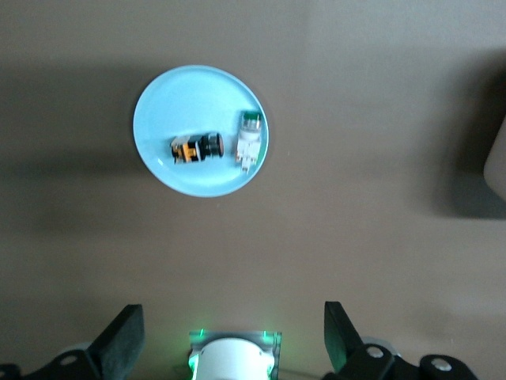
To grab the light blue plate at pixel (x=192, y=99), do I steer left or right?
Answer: left
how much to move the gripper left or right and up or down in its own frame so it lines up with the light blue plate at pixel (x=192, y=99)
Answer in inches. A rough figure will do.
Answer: left 3; up 7
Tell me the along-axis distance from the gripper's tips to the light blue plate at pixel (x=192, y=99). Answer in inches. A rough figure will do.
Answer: 10
